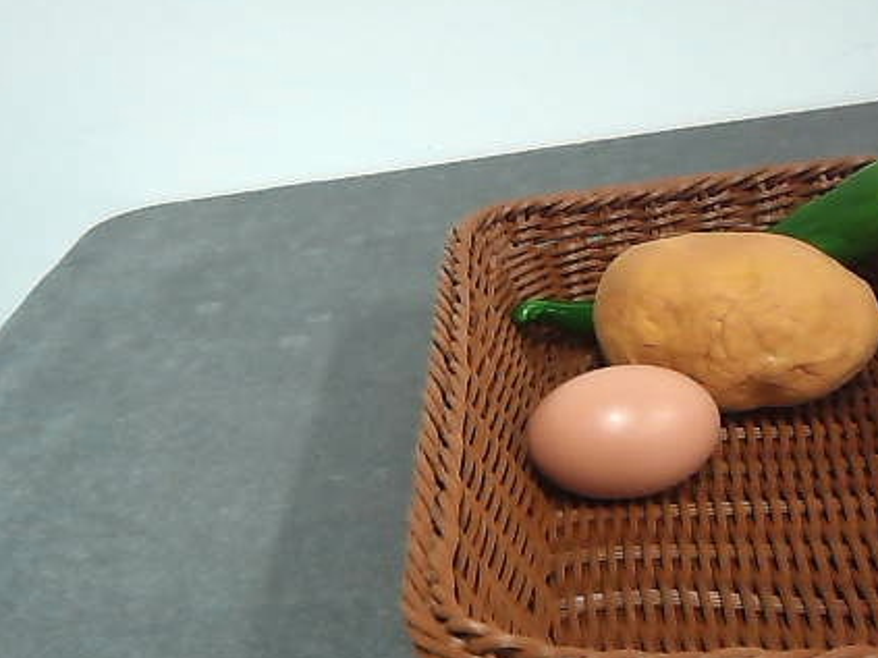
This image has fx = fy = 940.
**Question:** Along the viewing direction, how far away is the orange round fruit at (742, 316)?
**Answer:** 12.1 inches

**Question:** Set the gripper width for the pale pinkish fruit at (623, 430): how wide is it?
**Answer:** 2.4 inches

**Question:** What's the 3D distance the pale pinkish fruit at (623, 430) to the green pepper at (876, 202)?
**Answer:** 5.7 inches

